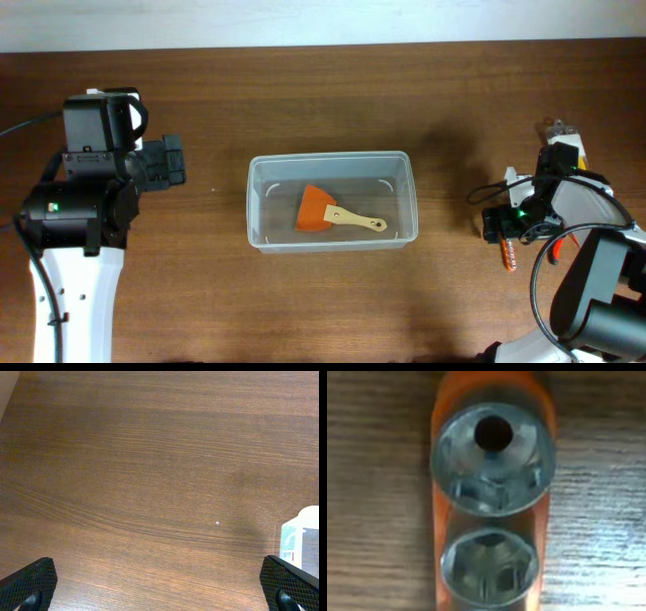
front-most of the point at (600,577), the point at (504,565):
the point at (504,565)
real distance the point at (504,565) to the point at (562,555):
3 centimeters
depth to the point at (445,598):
9 centimeters
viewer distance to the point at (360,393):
9 centimeters
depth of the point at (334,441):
9 centimeters
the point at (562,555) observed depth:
10 centimeters
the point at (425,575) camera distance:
10 centimeters
